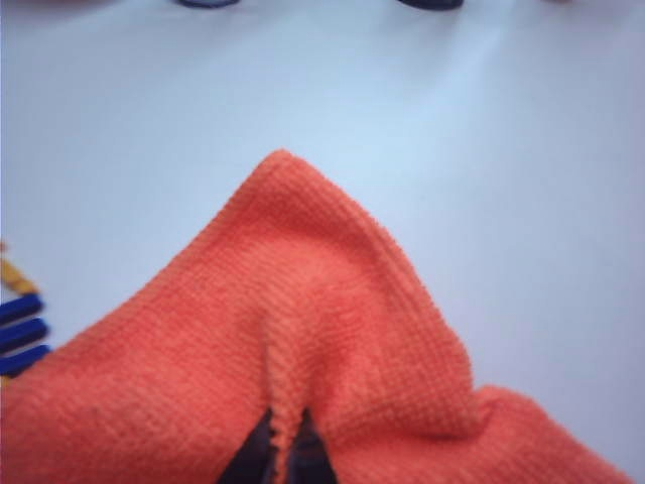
Estimate how far from the lens the point at x=34, y=429 is.
Answer:
Approx. 4.1 in
Estimate how far from the lens the point at x=453, y=234 is.
Answer:
Approx. 9.5 in
Estimate how far from the lens the point at x=270, y=443 is.
Answer:
Approx. 3.4 in
Estimate how far from the lens the point at x=631, y=383 is.
Answer:
Approx. 7.6 in
Estimate how far from the lens the point at x=557, y=156 is.
Answer:
Approx. 11.5 in
Estimate how far from the lens the point at x=35, y=140 is.
Answer:
Approx. 10.2 in
What distance separates the point at x=139, y=256 from the camera?
Answer:
Approx. 8.4 in
